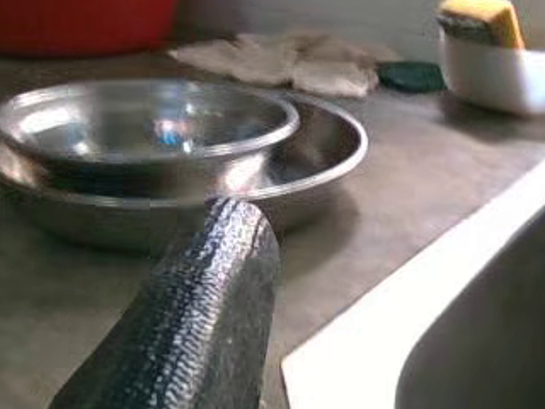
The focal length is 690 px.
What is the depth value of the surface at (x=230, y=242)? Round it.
9 centimeters

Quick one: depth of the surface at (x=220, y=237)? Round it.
9 centimeters

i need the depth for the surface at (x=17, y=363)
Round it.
24 centimeters

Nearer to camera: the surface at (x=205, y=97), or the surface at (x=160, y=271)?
the surface at (x=160, y=271)

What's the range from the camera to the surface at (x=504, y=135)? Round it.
48 centimeters

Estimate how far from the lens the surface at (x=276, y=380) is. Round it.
23 centimeters

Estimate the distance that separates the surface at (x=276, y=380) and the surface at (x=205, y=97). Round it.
21 centimeters

